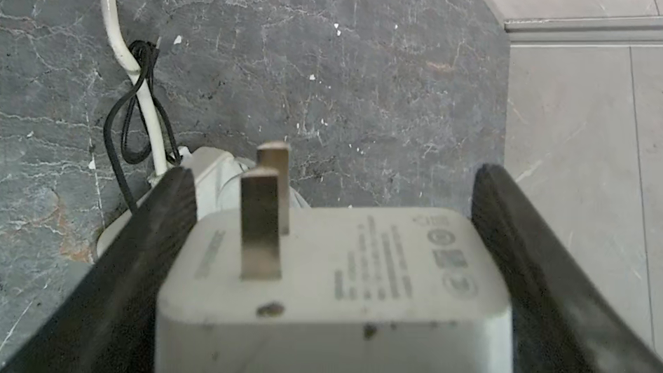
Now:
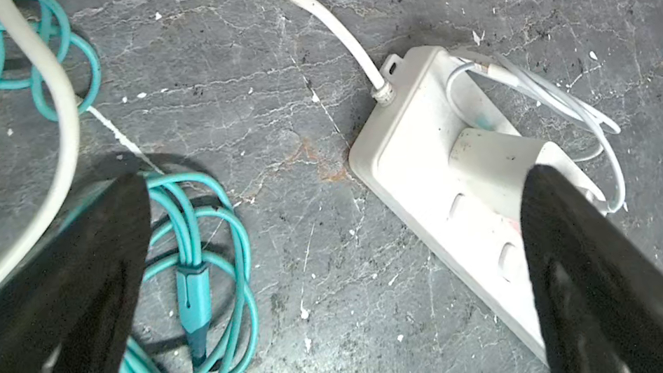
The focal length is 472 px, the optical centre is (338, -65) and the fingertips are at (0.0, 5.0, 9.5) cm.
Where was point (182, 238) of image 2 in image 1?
out of view
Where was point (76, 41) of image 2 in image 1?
out of view
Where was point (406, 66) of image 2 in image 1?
[192, 161]
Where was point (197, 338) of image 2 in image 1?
out of view
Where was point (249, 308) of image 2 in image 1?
out of view
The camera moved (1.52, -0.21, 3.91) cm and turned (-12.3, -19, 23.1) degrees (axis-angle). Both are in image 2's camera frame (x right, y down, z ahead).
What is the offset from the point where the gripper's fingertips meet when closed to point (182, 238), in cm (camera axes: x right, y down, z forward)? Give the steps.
Match in image 1: out of view, so can't triangulate
Estimated depth: about 20.5 cm
Right of the camera: about -6.8 cm
Down from the camera: about 12.3 cm
Offset = (right, down, depth) - fingertips = (-6.8, 12.3, 20.5) - (0.0, 5.0, 9.5) = (-6.8, 7.3, 11.0) cm
Between the fingers? no
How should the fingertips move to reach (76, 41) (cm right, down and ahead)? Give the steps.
Match in image 1: out of view, so can't triangulate
Estimated depth: about 20.7 cm
Right of the camera: about -11.6 cm
Down from the camera: about 4.3 cm
Offset = (right, down, depth) - fingertips = (-11.6, 4.3, 20.7) - (0.0, 5.0, 9.5) = (-11.6, -0.7, 11.2) cm
Between the fingers? no
